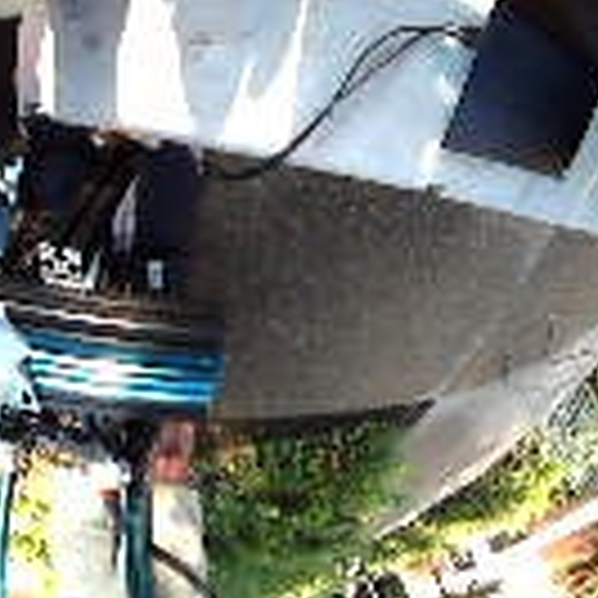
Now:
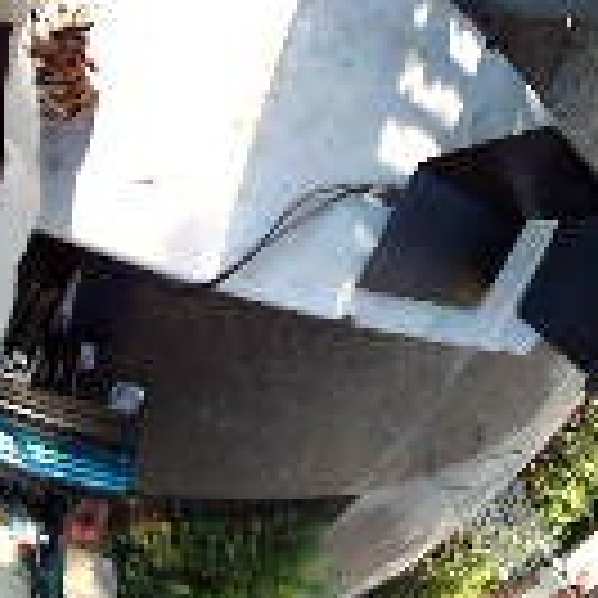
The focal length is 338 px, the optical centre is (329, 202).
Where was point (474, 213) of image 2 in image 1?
[554, 64]
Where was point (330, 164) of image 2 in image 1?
[401, 1]
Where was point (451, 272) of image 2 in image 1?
[536, 132]
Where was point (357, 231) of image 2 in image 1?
[436, 80]
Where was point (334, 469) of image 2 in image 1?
[412, 373]
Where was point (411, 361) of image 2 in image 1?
[484, 257]
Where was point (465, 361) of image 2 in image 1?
[537, 256]
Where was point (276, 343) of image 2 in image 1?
[347, 244]
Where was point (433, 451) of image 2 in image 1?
[507, 352]
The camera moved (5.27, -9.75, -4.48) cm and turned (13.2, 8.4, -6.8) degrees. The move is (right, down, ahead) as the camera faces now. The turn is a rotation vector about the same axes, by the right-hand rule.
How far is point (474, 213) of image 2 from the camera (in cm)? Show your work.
Same point in image 1: (554, 64)
Lens distortion: too large to triangulate
Estimated depth ≈ 62.6 cm
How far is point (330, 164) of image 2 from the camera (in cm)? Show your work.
Same point in image 1: (401, 1)
Lens distortion: too large to triangulate
Estimated depth ≈ 50.4 cm
